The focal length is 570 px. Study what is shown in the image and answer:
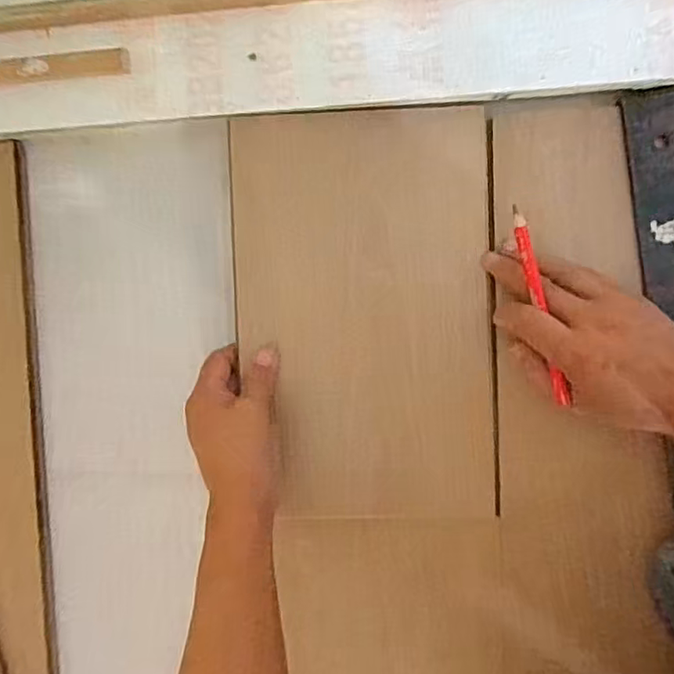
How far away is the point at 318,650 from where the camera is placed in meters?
0.516

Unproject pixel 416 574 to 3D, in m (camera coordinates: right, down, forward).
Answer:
(0.068, 0.198, 0.489)

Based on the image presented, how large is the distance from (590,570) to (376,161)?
1.218 ft

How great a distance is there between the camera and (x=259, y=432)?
42.7 centimetres

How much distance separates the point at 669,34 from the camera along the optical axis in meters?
0.383

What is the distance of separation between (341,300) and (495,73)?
0.685 feet

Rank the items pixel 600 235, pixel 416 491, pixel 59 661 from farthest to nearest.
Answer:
pixel 59 661, pixel 416 491, pixel 600 235

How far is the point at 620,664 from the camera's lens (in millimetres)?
458

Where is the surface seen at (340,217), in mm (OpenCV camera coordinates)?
(3, -97, 461)

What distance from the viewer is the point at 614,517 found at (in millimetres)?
458

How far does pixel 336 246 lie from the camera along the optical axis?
0.462 meters

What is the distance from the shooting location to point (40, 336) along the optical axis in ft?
1.810

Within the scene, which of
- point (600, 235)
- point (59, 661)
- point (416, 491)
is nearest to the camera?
point (600, 235)

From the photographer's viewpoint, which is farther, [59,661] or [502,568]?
[59,661]

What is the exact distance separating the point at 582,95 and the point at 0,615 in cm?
69.3

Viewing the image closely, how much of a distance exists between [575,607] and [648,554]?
0.072m

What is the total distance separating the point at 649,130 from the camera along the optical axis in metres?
0.411

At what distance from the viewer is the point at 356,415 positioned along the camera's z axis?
472 millimetres

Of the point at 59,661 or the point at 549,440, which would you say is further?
the point at 59,661

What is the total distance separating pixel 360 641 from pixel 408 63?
47.8 centimetres

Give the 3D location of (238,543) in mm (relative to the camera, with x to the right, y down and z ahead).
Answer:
(-65, 137, 394)

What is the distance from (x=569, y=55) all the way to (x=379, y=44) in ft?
0.460
